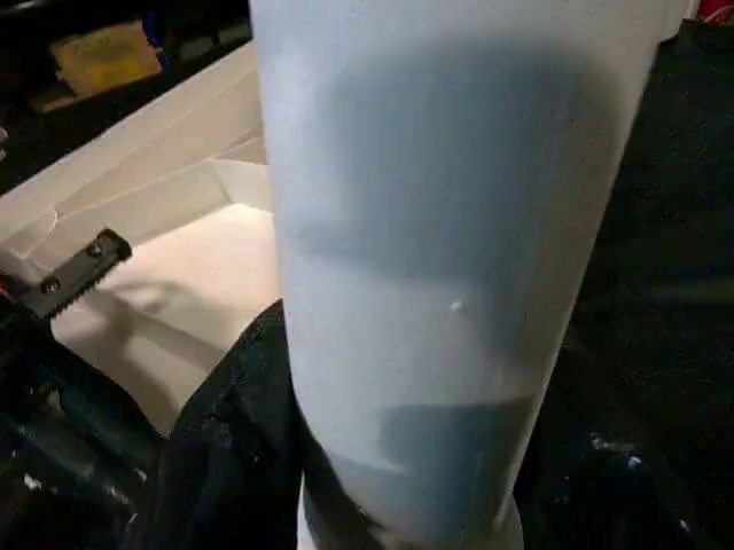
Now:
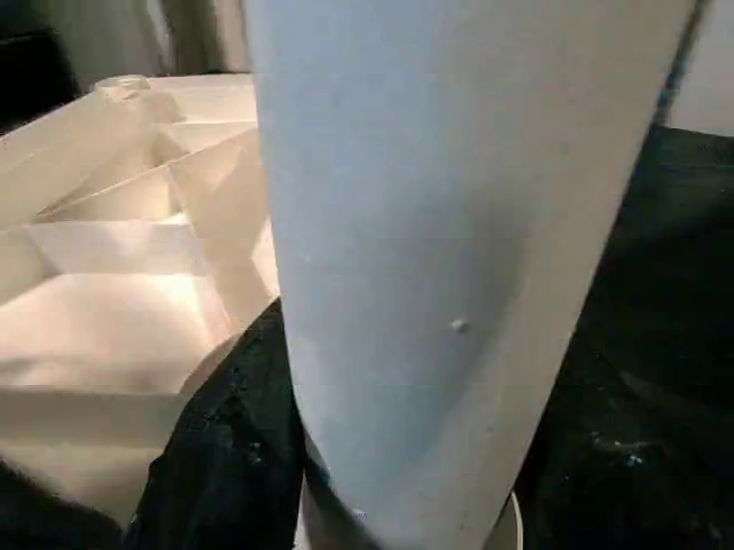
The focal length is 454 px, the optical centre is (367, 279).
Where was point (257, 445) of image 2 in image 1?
on the gripper
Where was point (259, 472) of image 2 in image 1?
on the gripper
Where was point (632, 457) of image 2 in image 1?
on the gripper
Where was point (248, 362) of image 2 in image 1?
on the gripper
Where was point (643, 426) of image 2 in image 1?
on the gripper
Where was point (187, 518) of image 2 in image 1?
on the gripper
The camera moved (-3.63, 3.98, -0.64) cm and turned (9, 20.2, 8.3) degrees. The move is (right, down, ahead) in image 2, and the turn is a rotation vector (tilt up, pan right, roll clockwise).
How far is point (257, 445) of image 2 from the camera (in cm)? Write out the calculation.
Match in image 1: it moves with the camera, so can't triangulate
Estimated depth ~ 6.4 cm
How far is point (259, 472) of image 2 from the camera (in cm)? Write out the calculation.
Match in image 1: it moves with the camera, so can't triangulate
Estimated depth ~ 6.3 cm
